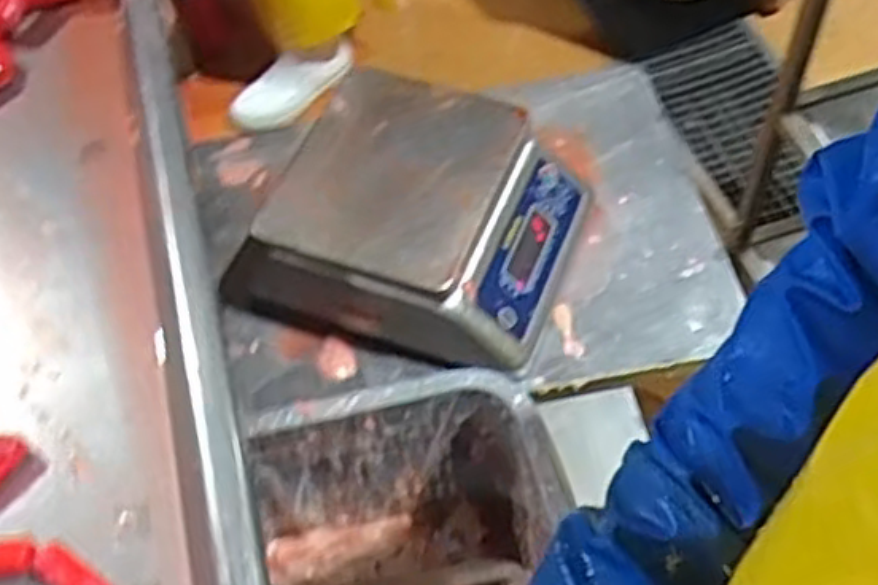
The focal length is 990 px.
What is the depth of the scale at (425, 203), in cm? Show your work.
Edges: (276, 177), (565, 265)
Physical size ≈ 27.9 cm
Apparent size = sqrt((565 - 276)^2 + (265 - 177)^2) = 302 px
Distance from the camera = focal length * physical size / apparent size = 990 * 27.9 / 302 = 91.5 cm
